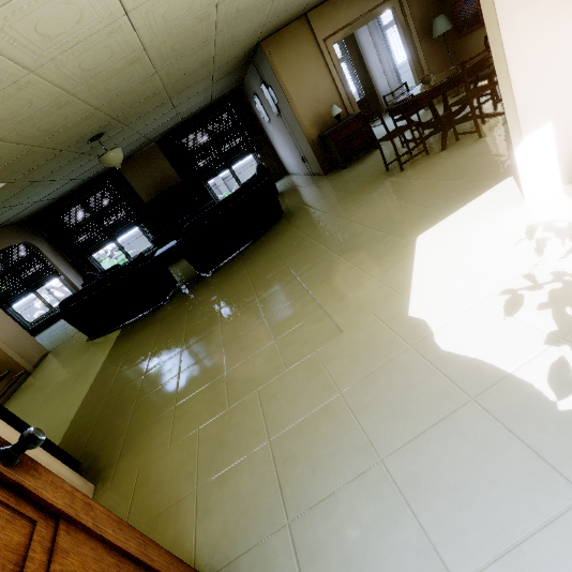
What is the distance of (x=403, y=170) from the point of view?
16.5ft

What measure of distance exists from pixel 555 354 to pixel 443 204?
7.35ft

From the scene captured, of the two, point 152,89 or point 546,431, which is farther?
point 152,89

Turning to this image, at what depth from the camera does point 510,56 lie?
212 cm

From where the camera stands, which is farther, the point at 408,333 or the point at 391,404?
the point at 408,333

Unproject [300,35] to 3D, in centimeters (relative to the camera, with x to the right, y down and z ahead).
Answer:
(32, -493, 712)

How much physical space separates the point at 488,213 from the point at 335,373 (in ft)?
6.14

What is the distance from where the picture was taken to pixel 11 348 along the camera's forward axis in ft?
23.1

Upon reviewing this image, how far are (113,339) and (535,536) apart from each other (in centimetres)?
613

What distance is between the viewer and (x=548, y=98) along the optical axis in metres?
2.25

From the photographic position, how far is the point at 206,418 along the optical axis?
2.50m

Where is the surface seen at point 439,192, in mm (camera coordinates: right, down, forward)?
(1667, -997, 3657)

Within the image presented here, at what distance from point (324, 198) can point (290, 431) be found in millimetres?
4946

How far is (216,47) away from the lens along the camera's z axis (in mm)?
5821

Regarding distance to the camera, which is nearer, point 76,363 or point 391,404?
point 391,404

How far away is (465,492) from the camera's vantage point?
119 cm

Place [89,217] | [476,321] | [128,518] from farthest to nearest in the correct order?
[89,217]
[128,518]
[476,321]

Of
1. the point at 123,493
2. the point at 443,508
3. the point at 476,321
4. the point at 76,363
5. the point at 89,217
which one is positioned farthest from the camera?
the point at 89,217

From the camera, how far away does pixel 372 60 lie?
10790 mm

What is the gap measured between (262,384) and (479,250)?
6.03 feet

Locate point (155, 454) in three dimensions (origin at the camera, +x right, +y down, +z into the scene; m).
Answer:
(-0.93, 1.22, 2.46)

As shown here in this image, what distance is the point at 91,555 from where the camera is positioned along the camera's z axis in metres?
1.07

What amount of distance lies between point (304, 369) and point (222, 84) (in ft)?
27.9
